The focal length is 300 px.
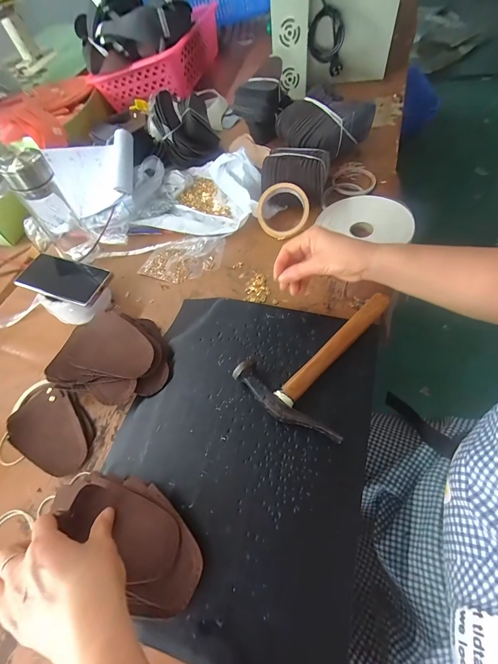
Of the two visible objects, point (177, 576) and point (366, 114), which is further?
point (366, 114)

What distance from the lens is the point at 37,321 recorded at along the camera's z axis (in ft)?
1.778

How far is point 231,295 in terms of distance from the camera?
52.5 cm

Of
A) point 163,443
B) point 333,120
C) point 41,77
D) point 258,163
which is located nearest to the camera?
point 163,443

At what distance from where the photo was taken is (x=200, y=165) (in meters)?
0.681

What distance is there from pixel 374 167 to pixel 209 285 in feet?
1.474

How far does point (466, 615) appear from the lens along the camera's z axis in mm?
218

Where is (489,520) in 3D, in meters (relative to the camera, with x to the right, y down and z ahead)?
(0.179, 0.140, 0.223)

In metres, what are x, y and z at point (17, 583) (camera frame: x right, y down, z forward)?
(-0.183, 0.199, 0.237)

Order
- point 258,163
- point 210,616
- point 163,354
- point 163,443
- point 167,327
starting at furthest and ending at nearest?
point 258,163 > point 167,327 > point 163,354 > point 163,443 > point 210,616

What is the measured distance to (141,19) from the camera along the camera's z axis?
2.458 feet

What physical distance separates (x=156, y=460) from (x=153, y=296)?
28.7cm

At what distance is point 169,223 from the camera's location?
605 millimetres

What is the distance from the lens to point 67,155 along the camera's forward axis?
60.8cm

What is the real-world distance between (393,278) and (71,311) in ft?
1.619

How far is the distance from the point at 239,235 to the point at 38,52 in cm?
134.2

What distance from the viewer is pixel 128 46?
77.8 centimetres

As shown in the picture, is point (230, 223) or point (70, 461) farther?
point (230, 223)

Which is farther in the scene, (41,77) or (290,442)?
(41,77)

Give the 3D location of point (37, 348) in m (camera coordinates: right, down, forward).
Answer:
(-0.365, 0.028, 0.517)

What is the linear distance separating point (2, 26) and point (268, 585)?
181.7 cm

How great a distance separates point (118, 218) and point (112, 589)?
589mm

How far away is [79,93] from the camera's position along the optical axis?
0.863 m
